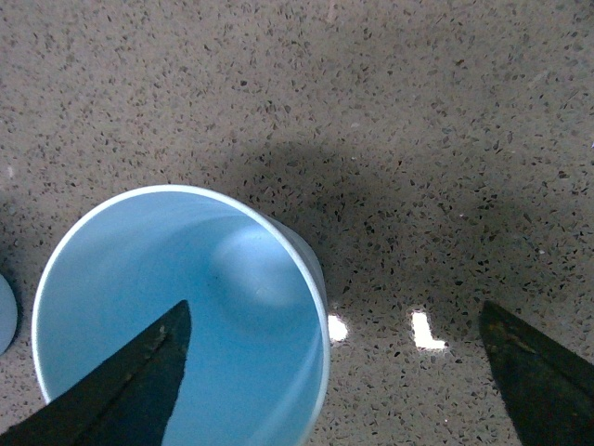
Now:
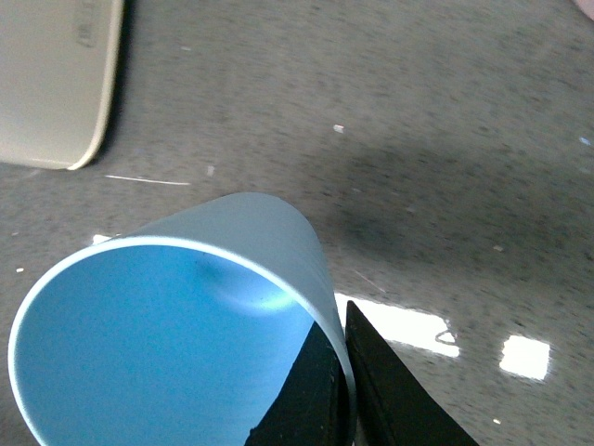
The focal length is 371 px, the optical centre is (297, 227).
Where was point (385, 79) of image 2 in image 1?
[122, 26]
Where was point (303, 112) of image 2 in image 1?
[27, 77]
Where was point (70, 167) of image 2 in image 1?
out of view
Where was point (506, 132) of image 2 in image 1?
[264, 83]
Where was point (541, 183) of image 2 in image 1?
[309, 142]
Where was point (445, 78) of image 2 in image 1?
[191, 21]
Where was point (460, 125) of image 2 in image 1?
[214, 79]
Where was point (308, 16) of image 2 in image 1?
out of view
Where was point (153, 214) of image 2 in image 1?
out of view
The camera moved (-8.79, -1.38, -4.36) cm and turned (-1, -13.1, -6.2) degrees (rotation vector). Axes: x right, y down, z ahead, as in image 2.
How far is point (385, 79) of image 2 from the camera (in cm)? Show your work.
Match in image 1: (122, 26)
Lens distortion: small
Corrected for the turn = (122, 26) rotated by (1, 13.1, 6.2) degrees = (237, 20)
Disparity in x = 237 − 385 = -148 px
Pixels from centre = 237 − 297 = -60 px
Depth = (focal length × move right − pixels from centre × move ahead) / disparity = (371 × (-8.79) − (-60) × (-4.36)) / (-148) = (-3261.09 − 261.6) / (-148) = -3522.69 / (-148) = 23.8 cm
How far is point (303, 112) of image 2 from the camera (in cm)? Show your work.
Match in image 1: (27, 77)
Lens distortion: small
Corrected for the turn = (27, 77) rotated by (1, 13.1, 6.2) degrees = (154, 67)
Disparity in x = 154 − 303 = -149 px
Pixels from centre = 154 − 297 = -143 px
Depth = (focal length × move right − pixels from centre × move ahead) / disparity = (371 × (-8.79) − (-143) × (-4.36)) / (-149) = (-3261.09 − 623.48) / (-149) = -3884.57 / (-149) = 26.1 cm
